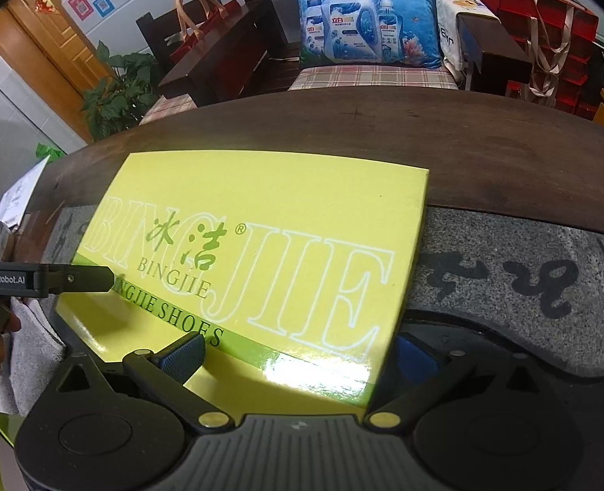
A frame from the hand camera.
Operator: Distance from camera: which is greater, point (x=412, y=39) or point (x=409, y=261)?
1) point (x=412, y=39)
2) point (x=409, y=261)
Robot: 1) point (x=412, y=39)
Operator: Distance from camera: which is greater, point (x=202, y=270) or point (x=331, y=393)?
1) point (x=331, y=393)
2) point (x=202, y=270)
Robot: 2) point (x=202, y=270)
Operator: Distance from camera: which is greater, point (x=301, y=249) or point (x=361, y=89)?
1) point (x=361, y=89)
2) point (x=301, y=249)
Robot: 1) point (x=361, y=89)
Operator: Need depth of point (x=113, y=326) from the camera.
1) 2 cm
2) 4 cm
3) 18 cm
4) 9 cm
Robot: 3) 18 cm
